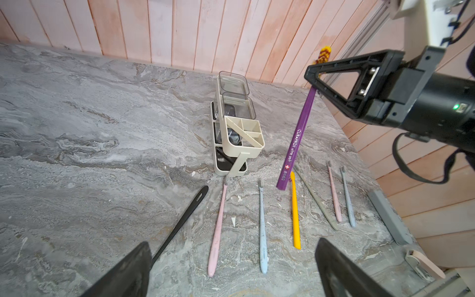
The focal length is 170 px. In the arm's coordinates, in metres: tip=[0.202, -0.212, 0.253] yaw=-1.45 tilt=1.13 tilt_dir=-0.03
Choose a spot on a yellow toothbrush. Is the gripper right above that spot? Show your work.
Yellow toothbrush: at (296, 237)
Where the gripper would land: (189, 270)
Gap right in the image ≈ 0.218 m
Gap up in the image ≈ 0.058 m
Image right, in the arm's axes = (cos(yaw), sin(yaw)) = (cos(-1.45), sin(-1.45)) = (0.121, -0.993)
Image up, in the arm's axes = (-sin(yaw), cos(yaw)) = (0.993, 0.121)
Move = gap right × image right + gap up × image up = 0.218 × (0.121, -0.993) + 0.058 × (0.993, 0.121) = (0.084, -0.209) m
New position = tip + move = (0.202, -0.212) + (0.084, -0.209) = (0.286, -0.421) m
Distance to move = √(0.084² + (-0.209)²) = 0.225 m
Lined up (within 0.02 m)? 0.225 ≥ 0.02, so no
